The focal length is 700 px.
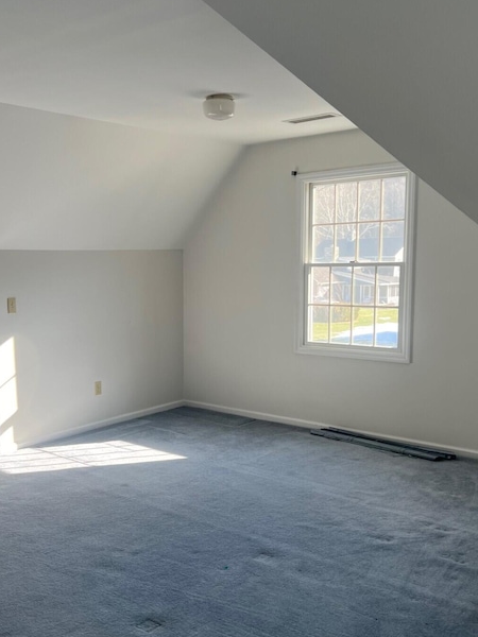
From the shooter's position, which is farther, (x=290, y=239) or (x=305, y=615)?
(x=290, y=239)

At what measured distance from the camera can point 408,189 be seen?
200 inches

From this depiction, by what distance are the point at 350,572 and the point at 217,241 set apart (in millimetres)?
3681

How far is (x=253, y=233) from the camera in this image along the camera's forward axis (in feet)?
19.7

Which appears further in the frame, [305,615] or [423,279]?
[423,279]

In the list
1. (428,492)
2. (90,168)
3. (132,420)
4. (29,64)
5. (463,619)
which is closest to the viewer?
(463,619)

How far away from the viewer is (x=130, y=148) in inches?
201

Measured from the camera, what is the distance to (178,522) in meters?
3.77

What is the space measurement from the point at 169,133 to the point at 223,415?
8.19 feet

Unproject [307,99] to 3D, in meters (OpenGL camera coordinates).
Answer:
(0.40, 1.28, -4.23)

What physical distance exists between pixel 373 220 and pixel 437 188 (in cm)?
261

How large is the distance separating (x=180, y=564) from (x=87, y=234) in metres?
3.08

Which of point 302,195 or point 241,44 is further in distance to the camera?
point 302,195

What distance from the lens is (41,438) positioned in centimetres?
539

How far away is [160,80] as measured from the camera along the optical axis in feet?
12.2

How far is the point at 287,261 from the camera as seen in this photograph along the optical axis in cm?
582

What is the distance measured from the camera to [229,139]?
5640mm

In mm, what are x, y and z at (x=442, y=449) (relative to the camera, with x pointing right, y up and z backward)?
(1471, -950, -5042)

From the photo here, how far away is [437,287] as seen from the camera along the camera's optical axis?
5015 mm

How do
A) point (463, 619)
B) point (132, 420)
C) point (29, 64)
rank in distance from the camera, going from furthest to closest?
1. point (132, 420)
2. point (29, 64)
3. point (463, 619)

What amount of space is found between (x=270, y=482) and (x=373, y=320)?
1.66 m

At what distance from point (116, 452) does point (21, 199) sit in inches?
75.4

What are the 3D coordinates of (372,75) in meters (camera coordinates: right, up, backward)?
(0.42, 0.77, -2.29)
